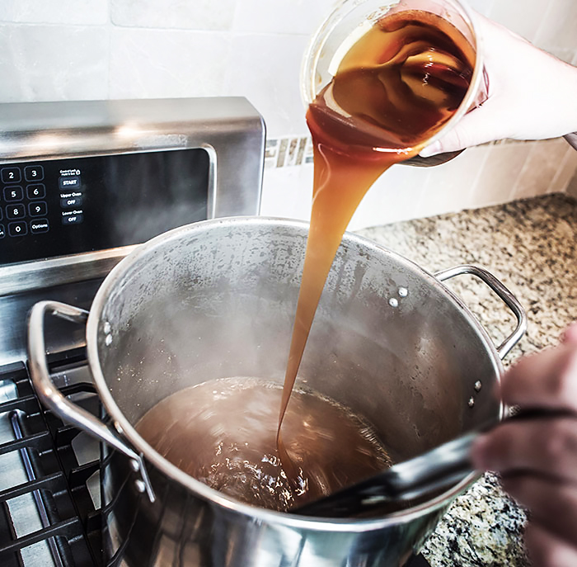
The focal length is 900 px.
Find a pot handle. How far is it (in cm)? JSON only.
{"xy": [64, 402], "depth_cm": 65.9}
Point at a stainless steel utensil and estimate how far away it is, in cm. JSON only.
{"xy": [407, 477], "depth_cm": 62.5}
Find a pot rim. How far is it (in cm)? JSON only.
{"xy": [208, 490], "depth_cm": 62.0}
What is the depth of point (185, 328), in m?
0.98
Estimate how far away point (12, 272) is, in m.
0.86
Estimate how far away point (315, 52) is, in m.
0.83
